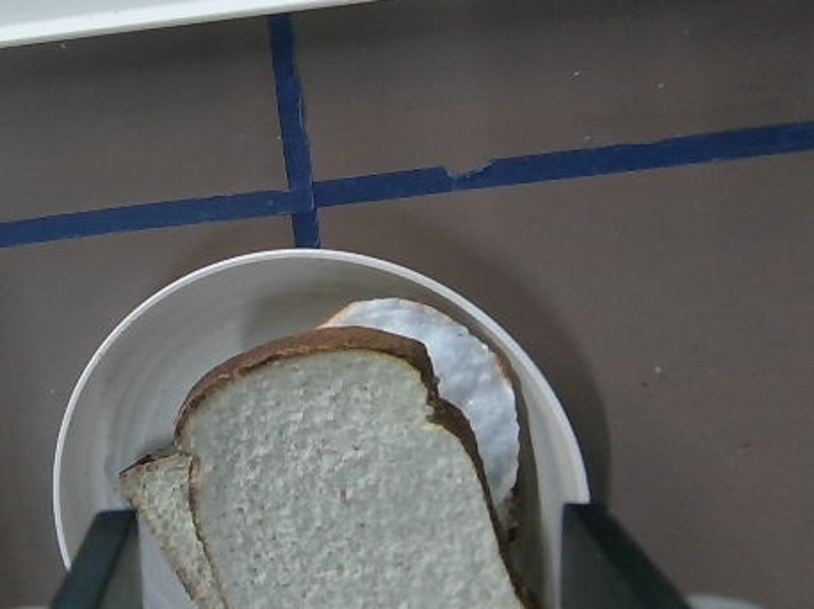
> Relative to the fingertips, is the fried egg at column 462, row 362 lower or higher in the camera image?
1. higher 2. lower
1.
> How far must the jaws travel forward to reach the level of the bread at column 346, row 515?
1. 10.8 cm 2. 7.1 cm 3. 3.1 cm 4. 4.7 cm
1.
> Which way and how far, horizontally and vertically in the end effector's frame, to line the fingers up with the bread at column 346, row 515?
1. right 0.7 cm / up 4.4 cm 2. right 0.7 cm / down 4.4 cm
2.
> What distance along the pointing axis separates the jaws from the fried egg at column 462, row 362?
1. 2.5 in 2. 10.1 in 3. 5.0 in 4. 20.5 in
3.
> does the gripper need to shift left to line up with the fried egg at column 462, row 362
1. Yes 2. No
2.
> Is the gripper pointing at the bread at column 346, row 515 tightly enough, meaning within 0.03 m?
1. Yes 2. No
2.
